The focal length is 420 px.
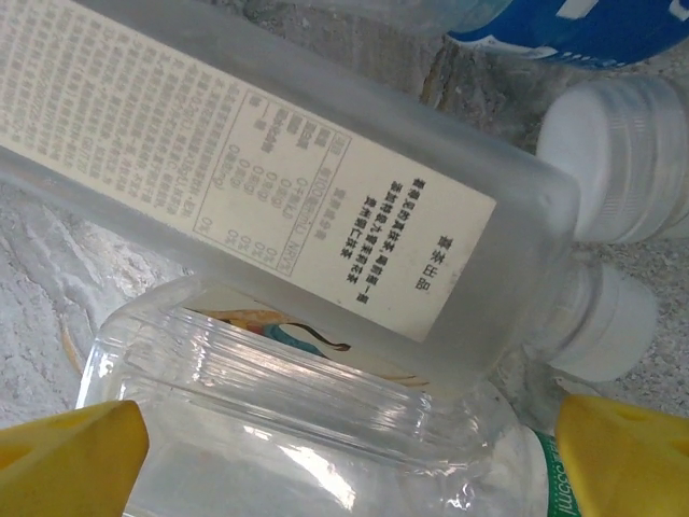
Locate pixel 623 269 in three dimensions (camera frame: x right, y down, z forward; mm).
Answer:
(92, 4, 138)

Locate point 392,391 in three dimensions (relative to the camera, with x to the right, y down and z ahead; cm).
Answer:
(1.6, 4.6, 14.6)

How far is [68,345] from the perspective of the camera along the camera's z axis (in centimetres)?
15.3

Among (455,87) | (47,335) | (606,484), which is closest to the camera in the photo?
(606,484)

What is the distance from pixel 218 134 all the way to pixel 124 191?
0.077 ft

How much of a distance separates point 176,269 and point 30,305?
0.058 metres

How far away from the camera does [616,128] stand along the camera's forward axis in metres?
0.091

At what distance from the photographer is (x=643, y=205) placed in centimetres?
9.2

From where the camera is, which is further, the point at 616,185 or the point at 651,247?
the point at 651,247

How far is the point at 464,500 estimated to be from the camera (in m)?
0.144

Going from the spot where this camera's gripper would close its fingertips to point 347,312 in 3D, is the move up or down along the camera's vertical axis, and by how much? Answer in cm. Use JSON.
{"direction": "up", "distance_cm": 2.4}

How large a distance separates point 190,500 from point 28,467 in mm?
105

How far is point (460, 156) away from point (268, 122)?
0.124 feet

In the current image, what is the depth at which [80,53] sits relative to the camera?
82mm

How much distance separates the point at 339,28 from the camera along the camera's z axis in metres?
0.133

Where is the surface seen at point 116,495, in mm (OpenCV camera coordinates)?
(-46, 48, 84)

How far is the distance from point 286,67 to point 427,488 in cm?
14.2

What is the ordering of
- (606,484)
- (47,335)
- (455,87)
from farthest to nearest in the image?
(47,335) → (455,87) → (606,484)

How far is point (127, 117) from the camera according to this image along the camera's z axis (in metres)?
0.083

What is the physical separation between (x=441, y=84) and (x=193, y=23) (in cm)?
8.0

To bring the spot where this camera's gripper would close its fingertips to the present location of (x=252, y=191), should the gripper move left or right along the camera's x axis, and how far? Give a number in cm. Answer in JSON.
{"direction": "left", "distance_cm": 2.0}

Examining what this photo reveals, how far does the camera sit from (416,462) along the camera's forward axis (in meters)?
0.147

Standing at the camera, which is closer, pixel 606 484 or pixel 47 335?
pixel 606 484

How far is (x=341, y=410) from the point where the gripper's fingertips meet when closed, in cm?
5.6

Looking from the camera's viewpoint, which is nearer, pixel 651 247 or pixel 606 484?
pixel 606 484

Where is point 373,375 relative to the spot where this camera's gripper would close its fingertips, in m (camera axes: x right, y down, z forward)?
(0.008, 0.005, 0.051)

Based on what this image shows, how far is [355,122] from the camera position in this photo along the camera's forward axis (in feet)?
0.267
